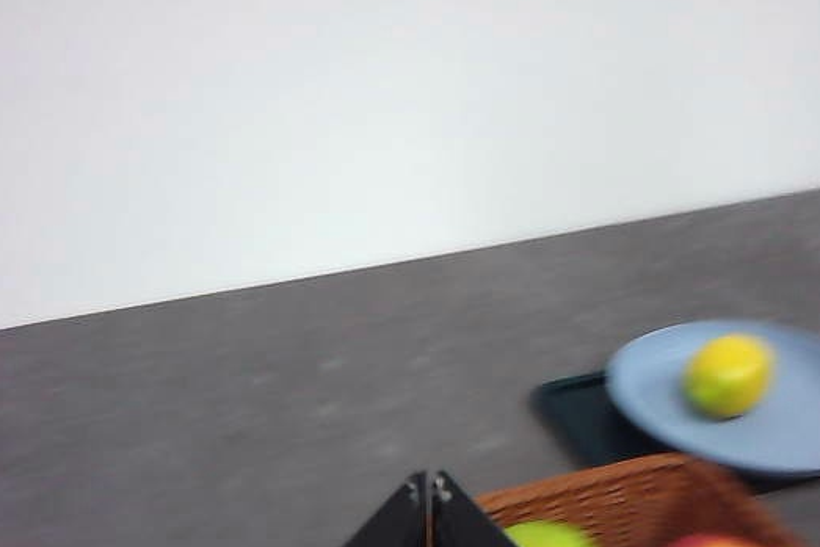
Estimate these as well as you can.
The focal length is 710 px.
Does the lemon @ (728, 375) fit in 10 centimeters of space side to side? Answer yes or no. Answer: Yes.
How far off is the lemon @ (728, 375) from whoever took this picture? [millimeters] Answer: 539 millimeters.
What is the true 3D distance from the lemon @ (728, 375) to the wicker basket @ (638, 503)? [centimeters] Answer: 16.1 centimeters.
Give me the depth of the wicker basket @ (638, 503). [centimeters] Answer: 43.6 centimeters.
